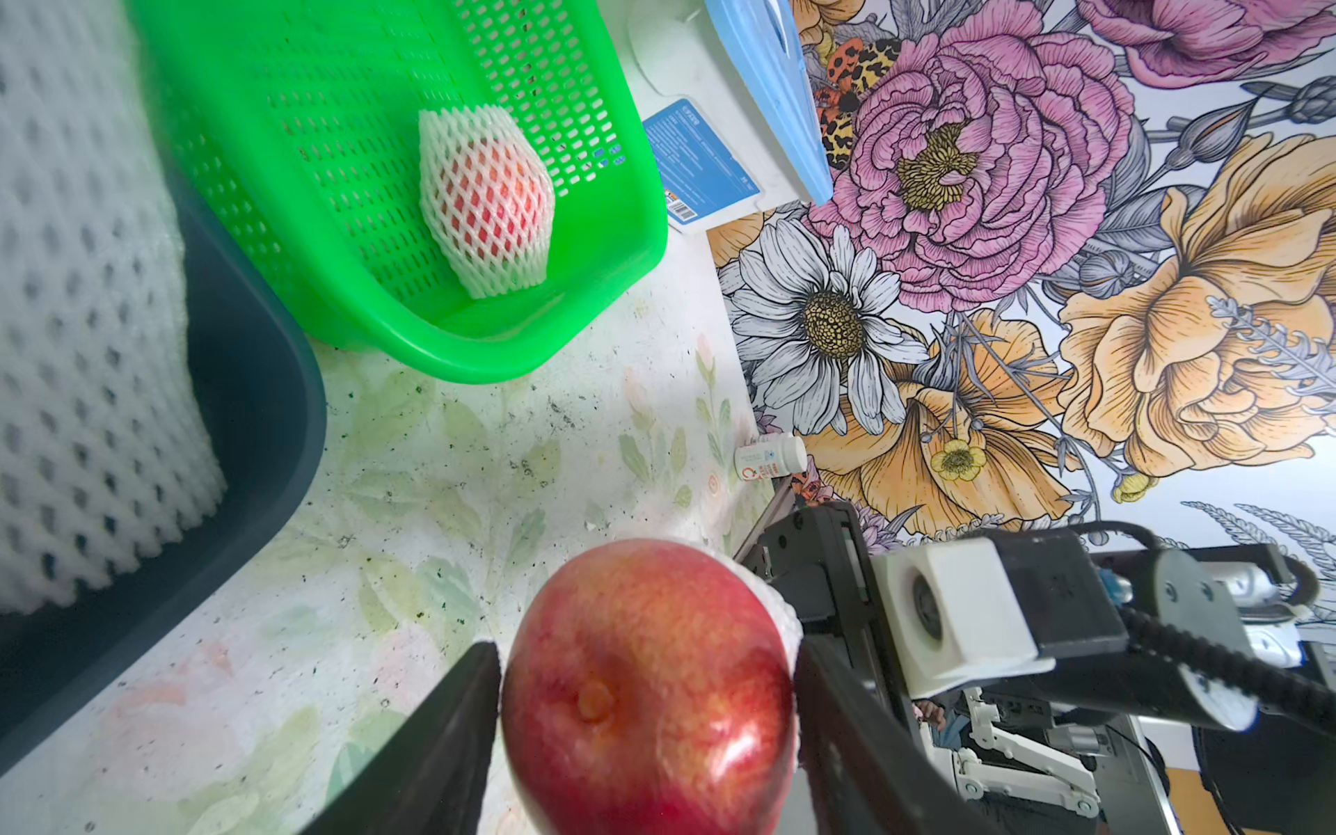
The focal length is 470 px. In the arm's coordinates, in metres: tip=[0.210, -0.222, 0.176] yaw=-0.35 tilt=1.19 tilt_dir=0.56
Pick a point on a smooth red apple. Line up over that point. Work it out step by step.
Smooth red apple: pixel (647, 694)
Spot straight below the gripper: (654, 668)
Error right in the image: about -0.017 m
Error up in the image: about -0.001 m
Image right, in the arm's axes = (cos(yaw), sin(yaw)) = (cos(-0.35), sin(-0.35)) = (0.939, -0.343)
Image up, in the arm's axes = (-sin(yaw), cos(yaw)) = (0.343, 0.939)
Move = error right * image right + error up * image up = -0.017 * (0.939, -0.343) + (-0.001) * (0.343, 0.939) = (-0.016, 0.005) m
New position = tip + move = (0.210, -0.222) + (-0.016, 0.005) = (0.194, -0.217) m
Distance to move = sqrt((-0.016)^2 + 0.005^2) = 0.017 m
Lined up already (within 0.02 m)? 0.017 < 0.02, so yes
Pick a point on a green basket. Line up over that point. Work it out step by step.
Green basket: pixel (289, 91)
Spot straight below the gripper: (654, 668)
Error right in the image: about -0.049 m
Error up in the image: about 0.228 m
Image right, in the arm's axes = (cos(yaw), sin(yaw)) = (cos(-0.35), sin(-0.35)) = (0.939, -0.343)
Image up, in the arm's axes = (-sin(yaw), cos(yaw)) = (0.343, 0.939)
Move = error right * image right + error up * image up = -0.049 * (0.939, -0.343) + 0.228 * (0.343, 0.939) = (0.032, 0.231) m
New position = tip + move = (0.210, -0.222) + (0.032, 0.231) = (0.242, 0.009) m
Distance to move = sqrt(0.032^2 + 0.231^2) = 0.233 m
Lined up already (within 0.02 m)? 0.233 >= 0.02, so no
